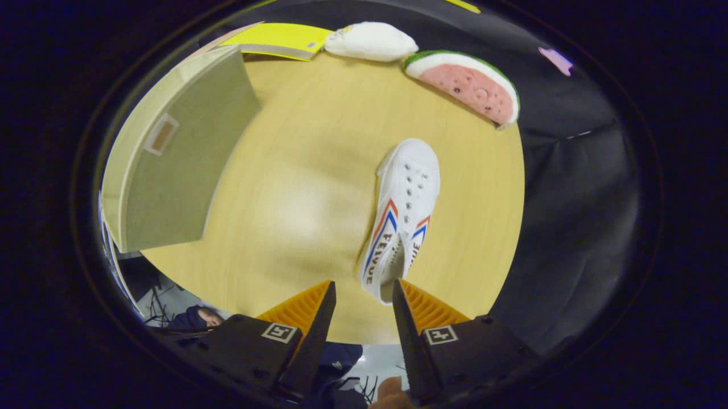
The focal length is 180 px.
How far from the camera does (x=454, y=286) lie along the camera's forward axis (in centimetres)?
30.7

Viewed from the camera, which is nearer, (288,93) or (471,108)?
(288,93)

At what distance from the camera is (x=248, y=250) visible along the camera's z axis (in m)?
0.208

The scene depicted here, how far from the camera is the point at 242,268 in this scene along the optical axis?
0.660 ft

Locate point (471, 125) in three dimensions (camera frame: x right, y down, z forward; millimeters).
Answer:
(255, -242, 360)

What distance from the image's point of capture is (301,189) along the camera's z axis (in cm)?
24.1

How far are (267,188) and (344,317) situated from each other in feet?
0.839

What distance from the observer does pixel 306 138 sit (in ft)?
0.805

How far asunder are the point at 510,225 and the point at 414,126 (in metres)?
0.375

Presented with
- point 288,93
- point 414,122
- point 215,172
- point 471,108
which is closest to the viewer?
point 215,172

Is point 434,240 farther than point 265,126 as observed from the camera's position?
Yes

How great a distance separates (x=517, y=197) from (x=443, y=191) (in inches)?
11.84

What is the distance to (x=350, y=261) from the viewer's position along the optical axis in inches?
10.07

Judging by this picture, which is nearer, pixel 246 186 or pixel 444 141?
pixel 246 186

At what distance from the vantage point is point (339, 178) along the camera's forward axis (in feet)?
0.853

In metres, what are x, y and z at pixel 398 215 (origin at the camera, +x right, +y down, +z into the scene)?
(0.035, 0.009, 0.220)

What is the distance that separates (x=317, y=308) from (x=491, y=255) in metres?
0.405

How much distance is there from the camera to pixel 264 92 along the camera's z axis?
216mm

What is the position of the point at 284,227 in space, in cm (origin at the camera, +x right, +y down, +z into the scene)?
(-11.5, 2.9, 23.0)

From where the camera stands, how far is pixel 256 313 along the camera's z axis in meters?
0.198

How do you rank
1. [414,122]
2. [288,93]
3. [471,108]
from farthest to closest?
[471,108] > [414,122] > [288,93]

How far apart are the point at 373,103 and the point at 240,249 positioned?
1.163ft

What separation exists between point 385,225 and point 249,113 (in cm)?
28.8
